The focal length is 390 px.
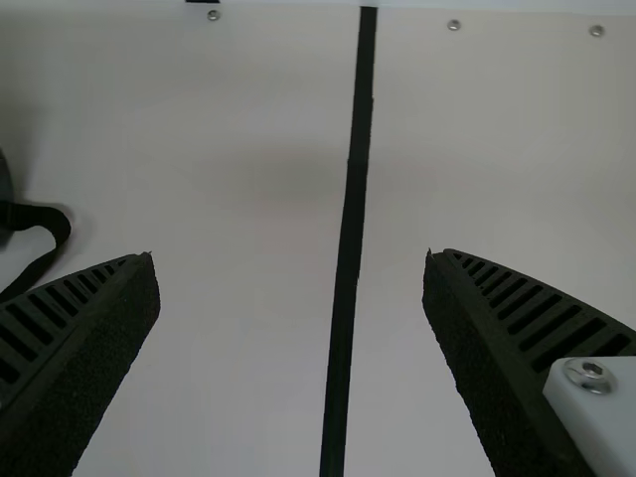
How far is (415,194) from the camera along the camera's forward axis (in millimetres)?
350

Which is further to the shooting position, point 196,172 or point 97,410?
point 196,172

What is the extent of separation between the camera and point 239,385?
312 millimetres

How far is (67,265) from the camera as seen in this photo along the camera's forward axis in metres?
0.349

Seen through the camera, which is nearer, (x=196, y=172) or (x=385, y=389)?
(x=385, y=389)

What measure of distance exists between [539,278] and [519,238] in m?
0.037

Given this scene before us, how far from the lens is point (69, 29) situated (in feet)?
1.402

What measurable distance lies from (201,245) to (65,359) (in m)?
0.283

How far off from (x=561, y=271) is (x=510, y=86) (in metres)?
0.184

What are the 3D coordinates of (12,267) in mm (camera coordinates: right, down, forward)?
(-279, 27, 351)

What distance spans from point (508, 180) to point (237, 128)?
0.258 meters

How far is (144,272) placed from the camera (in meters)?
0.108

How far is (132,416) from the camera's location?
12.18 inches

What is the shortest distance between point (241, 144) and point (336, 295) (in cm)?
17.0

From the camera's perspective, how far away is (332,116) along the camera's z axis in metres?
0.377

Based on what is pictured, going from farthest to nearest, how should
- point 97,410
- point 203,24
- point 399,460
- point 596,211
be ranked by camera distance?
point 203,24, point 596,211, point 399,460, point 97,410

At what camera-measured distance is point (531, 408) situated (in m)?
0.061

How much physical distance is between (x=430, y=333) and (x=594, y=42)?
33.7 centimetres

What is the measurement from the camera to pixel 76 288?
0.093 metres

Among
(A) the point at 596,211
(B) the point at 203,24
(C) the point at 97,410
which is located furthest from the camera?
(B) the point at 203,24

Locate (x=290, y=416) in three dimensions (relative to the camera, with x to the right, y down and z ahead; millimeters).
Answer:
(-22, 140, 304)

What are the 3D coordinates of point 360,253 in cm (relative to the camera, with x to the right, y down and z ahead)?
(3.6, 1.4, 33.8)
